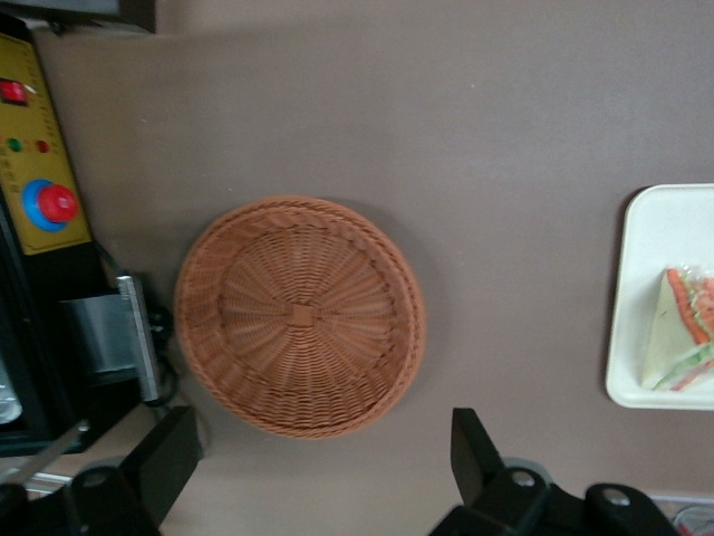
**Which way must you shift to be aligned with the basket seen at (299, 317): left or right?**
left

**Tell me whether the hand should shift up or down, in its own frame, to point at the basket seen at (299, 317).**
The gripper should go down.

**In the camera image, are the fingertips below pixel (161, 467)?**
No.

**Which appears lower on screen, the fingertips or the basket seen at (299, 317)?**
The fingertips are lower in the photo.

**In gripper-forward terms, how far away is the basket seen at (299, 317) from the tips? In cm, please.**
I'd say 36.3 cm.

